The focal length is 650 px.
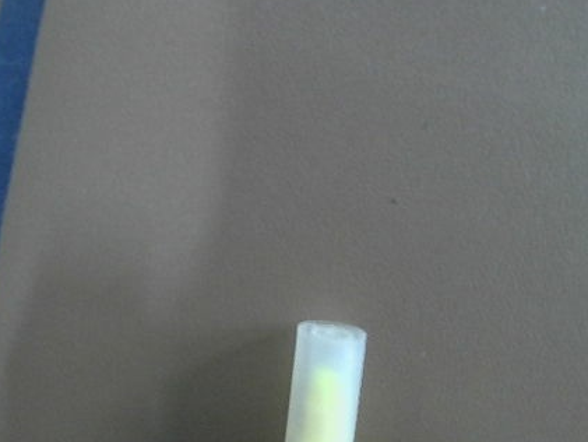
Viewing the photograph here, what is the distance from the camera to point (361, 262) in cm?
15.5

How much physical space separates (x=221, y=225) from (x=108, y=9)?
5.6 cm

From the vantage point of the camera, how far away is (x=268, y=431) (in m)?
0.16

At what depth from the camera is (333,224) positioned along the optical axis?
15.3 cm

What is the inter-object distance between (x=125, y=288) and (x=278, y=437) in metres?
0.05

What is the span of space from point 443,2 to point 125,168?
0.08 metres

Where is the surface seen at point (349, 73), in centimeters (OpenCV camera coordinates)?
(1.3, -3.4, 14.9)

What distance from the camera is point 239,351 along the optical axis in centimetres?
15.5

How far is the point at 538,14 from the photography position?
0.15 m

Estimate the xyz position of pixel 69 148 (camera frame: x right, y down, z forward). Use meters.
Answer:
(-0.052, -0.017, 0.147)

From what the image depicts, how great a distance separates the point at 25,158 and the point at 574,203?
0.424 feet

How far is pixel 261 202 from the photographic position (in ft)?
0.50

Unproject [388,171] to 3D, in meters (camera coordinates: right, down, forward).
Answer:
(0.022, -0.012, 0.153)

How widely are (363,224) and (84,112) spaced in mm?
70

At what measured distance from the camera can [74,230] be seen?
149 millimetres

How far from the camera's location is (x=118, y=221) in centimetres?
14.9

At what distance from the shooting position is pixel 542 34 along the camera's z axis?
15.1 centimetres

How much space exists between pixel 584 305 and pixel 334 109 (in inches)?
2.99
